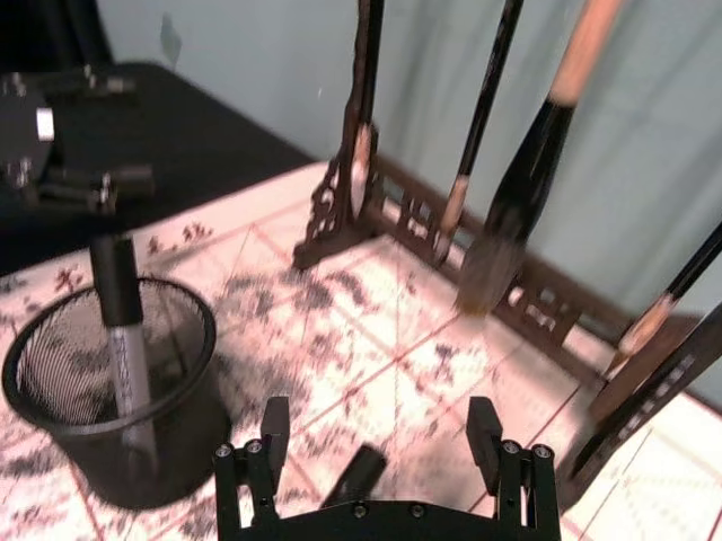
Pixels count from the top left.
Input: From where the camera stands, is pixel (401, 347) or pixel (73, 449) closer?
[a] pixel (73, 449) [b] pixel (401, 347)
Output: a
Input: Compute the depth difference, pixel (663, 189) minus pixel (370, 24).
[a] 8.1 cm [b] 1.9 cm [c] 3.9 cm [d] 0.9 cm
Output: c
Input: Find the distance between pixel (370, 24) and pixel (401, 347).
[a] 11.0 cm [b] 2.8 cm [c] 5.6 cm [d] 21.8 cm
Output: d
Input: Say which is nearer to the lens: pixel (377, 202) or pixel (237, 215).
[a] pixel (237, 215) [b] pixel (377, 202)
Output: b
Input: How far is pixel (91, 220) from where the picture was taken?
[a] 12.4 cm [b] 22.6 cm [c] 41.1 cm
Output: c
